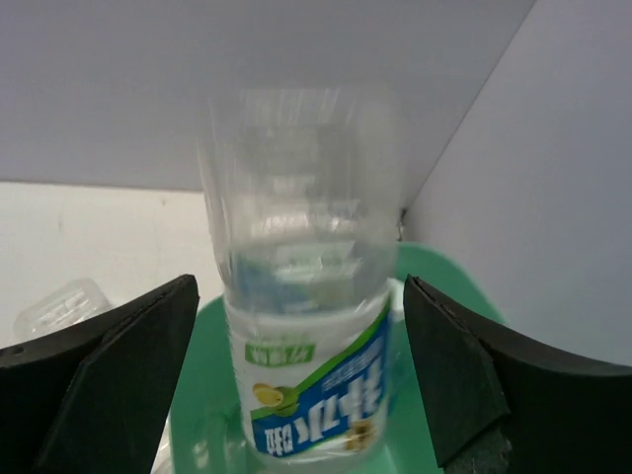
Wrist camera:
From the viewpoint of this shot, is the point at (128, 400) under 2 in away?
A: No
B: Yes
A
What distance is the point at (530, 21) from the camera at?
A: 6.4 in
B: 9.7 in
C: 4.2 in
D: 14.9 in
D
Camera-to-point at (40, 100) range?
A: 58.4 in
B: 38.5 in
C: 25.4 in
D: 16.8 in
D
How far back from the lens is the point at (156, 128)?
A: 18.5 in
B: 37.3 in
A
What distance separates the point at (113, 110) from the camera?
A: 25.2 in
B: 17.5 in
B
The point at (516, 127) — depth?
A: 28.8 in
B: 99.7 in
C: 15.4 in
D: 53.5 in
C
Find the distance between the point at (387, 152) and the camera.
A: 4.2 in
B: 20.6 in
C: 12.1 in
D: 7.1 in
B
